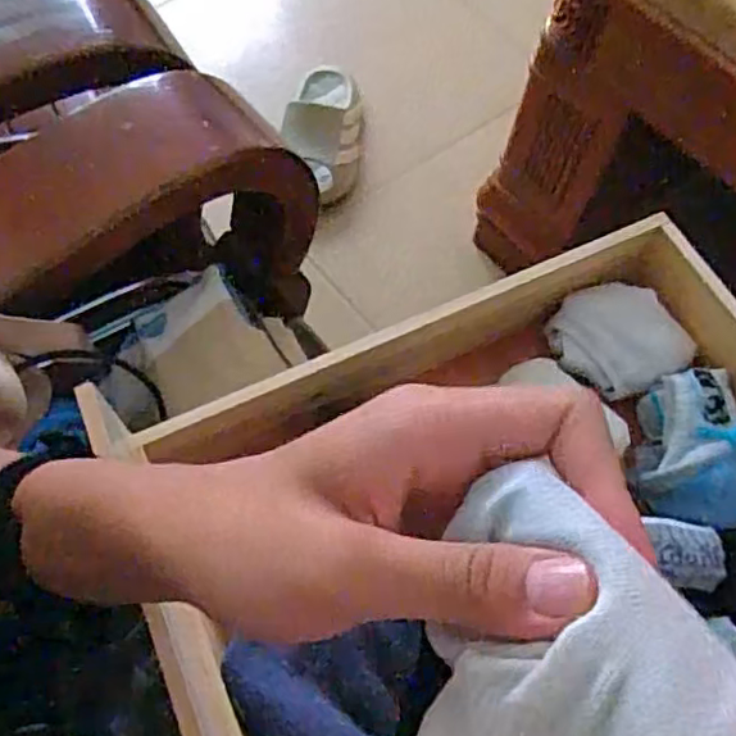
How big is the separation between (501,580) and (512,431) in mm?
45

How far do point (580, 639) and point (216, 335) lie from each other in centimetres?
44.6

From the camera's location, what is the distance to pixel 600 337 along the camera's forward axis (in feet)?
1.68

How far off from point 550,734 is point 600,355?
0.36 metres

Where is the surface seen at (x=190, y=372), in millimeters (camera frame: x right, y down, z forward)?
(-137, 1, 589)

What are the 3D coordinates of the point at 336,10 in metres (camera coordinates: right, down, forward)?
(-0.076, -0.833, 1.743)

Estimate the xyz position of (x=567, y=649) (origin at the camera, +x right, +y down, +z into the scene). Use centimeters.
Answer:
(4.7, 6.6, 18.9)

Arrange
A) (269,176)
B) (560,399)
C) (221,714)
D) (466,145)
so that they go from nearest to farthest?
1. (560,399)
2. (221,714)
3. (269,176)
4. (466,145)

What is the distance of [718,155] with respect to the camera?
0.81 metres

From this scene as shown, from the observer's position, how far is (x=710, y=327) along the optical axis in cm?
50.9

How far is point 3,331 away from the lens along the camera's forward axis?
0.48 meters

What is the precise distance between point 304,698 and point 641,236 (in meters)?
0.35

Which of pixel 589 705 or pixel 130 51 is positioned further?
pixel 130 51

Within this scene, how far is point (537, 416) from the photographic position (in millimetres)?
229

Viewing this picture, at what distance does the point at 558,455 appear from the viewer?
226mm

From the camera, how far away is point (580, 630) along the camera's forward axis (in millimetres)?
189

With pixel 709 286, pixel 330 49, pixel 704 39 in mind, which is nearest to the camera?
pixel 709 286

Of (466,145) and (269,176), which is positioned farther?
(466,145)

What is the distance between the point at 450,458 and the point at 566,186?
0.88m

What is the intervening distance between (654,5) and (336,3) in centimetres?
112.4

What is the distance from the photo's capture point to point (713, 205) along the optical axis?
83.5 centimetres

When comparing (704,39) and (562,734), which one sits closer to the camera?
(562,734)

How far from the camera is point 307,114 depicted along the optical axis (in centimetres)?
131.6
